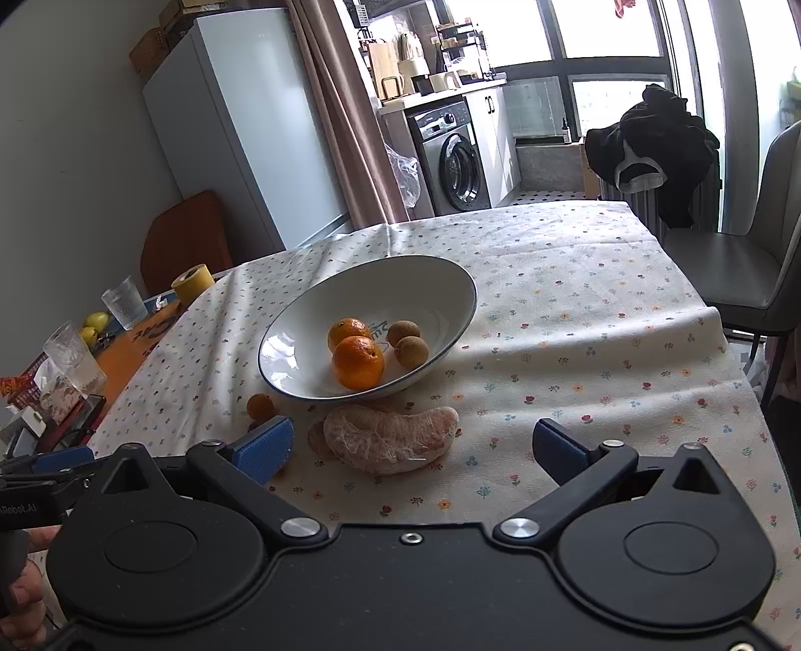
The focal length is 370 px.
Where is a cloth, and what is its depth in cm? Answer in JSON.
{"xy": [588, 331], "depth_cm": 27.8}
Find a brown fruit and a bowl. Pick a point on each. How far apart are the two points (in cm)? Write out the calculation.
Brown fruit: pixel (401, 328), depth: about 31.1 cm
Bowl: pixel (426, 290), depth: about 36.5 cm
Difference in the image plane: about 4.4 cm
Depth difference = 36.5 - 31.1 = 5.4 cm
Distance = sqrt(difference in the image plane^2 + depth difference^2) = sqrt(4.4^2 + 5.4^2) = 7.0 cm
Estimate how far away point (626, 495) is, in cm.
7.4
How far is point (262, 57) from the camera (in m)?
0.879
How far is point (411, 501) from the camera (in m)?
0.213
